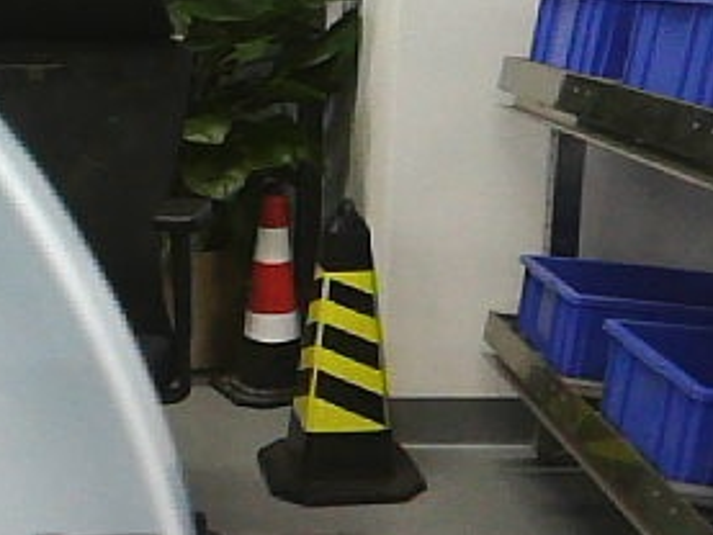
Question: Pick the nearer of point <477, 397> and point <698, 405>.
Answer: Point <698, 405>, I think.

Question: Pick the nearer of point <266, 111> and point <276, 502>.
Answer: Point <276, 502>, I think.

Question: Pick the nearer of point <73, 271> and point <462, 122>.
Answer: Point <73, 271>, I think.

